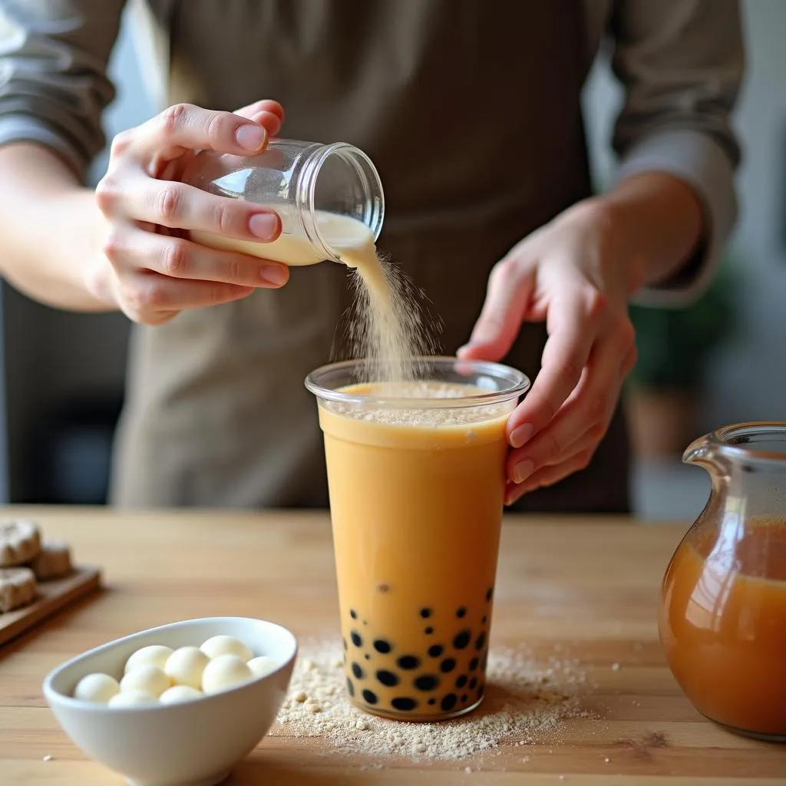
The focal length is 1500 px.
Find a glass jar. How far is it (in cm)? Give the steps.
Pixel: (300, 199)
Opposite edges: (183, 178), (384, 213)
Apparent size = sqrt((384 - 183)^2 + (213 - 178)^2) = 204 px
Physical size: about 8.4 cm
Distance = focal length * physical size / apparent size = 1500 * 8.4 / 204 = 61.8 cm
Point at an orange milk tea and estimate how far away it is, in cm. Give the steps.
Pixel: (416, 545)
Opposite edges: (416, 384), (416, 719)
Apparent size = 719 - 384 = 335 px
Physical size: about 13.9 cm
Distance = focal length * physical size / apparent size = 1500 * 13.9 / 335 = 62.2 cm
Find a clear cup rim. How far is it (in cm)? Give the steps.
Pixel: (415, 402)
Opposite edges: (306, 387), (530, 384)
Apparent size = sqrt((530 - 306)^2 + (387 - 384)^2) = 224 px
Physical size: about 9.3 cm
Distance = focal length * physical size / apparent size = 1500 * 9.3 / 224 = 62.3 cm
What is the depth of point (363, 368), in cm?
67.5
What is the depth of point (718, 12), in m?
0.89
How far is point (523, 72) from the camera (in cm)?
88.7
